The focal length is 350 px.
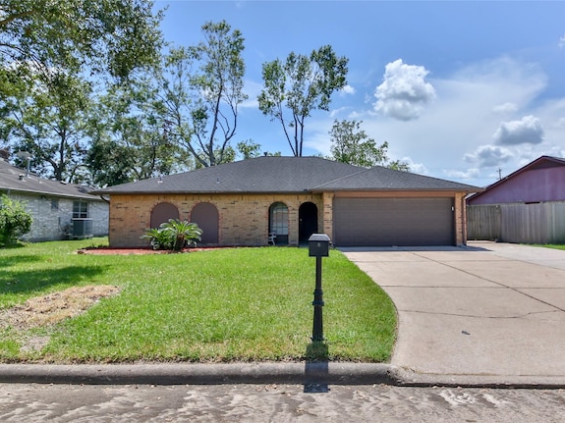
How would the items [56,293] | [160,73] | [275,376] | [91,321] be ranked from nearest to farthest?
1. [275,376]
2. [91,321]
3. [56,293]
4. [160,73]

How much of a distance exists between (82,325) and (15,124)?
36.7 m

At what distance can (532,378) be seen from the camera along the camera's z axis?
3.29 m

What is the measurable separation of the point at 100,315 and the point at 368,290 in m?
4.48

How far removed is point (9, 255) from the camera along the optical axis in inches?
484

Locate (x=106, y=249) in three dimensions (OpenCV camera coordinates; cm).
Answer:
(-756, 165, 1515)

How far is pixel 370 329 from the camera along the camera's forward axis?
4.40m

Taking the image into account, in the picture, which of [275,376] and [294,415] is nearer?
[294,415]

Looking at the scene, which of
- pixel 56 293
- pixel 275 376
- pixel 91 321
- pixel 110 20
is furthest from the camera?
pixel 110 20

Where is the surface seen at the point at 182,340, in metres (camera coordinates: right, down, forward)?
(-1.15, 1.48, 4.03)

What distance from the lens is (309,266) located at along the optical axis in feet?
30.5

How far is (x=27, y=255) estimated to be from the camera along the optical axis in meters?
12.2

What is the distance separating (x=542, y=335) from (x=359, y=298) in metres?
2.52

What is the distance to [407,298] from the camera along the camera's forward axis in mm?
6145

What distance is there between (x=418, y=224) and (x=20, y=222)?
18497 mm

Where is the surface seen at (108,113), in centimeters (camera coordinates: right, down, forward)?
(-1629, -922, 3301)

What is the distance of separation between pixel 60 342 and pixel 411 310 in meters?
4.76

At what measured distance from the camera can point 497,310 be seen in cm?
541

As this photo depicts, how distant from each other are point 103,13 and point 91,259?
7292 millimetres

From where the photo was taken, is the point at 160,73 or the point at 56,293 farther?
the point at 160,73

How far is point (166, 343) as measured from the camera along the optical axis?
3949 mm

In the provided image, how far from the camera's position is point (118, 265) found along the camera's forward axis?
990cm

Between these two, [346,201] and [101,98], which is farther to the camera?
[101,98]
